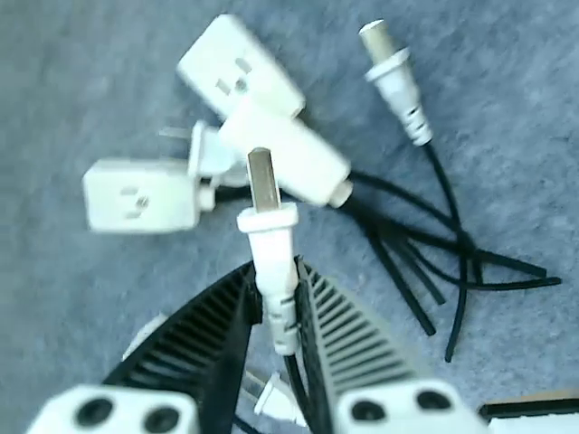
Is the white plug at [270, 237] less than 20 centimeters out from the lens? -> yes
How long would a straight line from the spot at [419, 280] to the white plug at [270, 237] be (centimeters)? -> 12.1 centimeters
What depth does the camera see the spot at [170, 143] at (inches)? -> 7.5 inches
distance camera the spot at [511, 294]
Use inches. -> 8.2 inches
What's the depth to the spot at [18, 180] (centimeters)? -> 20.3 centimeters
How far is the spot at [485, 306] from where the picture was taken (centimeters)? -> 21.1 centimeters
